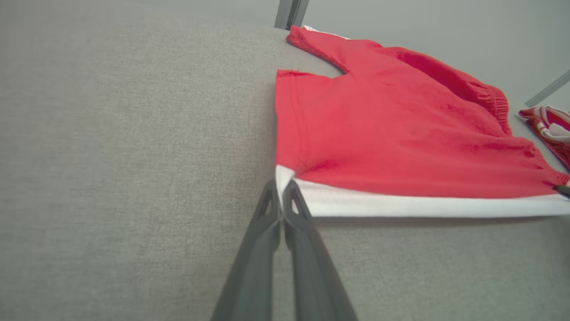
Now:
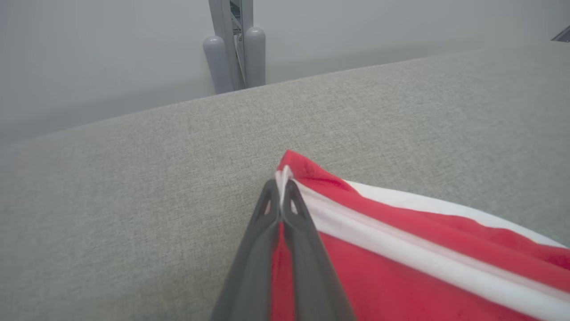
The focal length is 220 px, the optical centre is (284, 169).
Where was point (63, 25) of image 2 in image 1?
out of view
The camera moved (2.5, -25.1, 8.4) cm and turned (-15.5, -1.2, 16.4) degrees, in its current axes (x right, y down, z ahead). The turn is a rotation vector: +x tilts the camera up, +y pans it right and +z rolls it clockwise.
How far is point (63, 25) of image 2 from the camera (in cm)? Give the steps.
Same point in image 1: out of view, so can't triangulate
Estimated depth ≈ 26.6 cm
